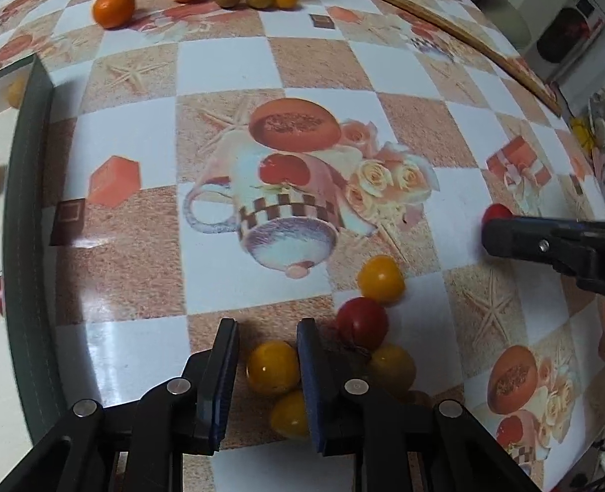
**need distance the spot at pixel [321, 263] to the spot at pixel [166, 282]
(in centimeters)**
They're about 7.2cm apart.

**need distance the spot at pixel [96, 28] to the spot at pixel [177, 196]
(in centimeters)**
They're about 20.1cm apart.

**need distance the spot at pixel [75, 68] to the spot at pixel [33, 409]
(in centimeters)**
They're about 22.3cm apart.

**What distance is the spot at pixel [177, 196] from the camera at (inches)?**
I'd say 5.5in.

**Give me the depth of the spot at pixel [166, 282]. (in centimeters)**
12.6cm from the camera.

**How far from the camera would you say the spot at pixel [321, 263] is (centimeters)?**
Maybe 14.5cm.

